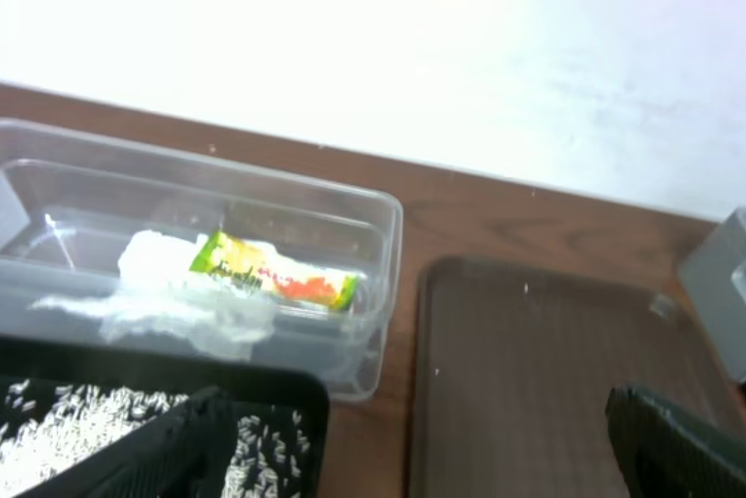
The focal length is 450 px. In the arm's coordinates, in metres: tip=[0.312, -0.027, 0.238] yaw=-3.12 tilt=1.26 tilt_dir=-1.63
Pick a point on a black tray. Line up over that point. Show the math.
Black tray: at (272, 392)
Going straight down, the gripper lands: below the picture
Offset right in the picture ≈ -0.052 m
Offset up in the picture ≈ 0.113 m
Picture right, in the arm's axes = (cos(yaw), sin(yaw)) = (cos(-3.12), sin(-3.12)) = (-1.000, -0.022)
Picture up, in the arm's axes = (-sin(yaw), cos(yaw)) = (0.022, -1.000)
Move = offset right × picture right + offset up × picture up = -0.052 × (-1.000, -0.022) + 0.113 × (0.022, -1.000) = (0.054, -0.112) m
Target = tip + move = (0.312, -0.027) + (0.054, -0.112) = (0.366, -0.139) m
Length of the move = √(0.054² + (-0.112)²) = 0.124 m
Lined up before the move (within 0.02 m)? 0.124 ≥ 0.02, so no
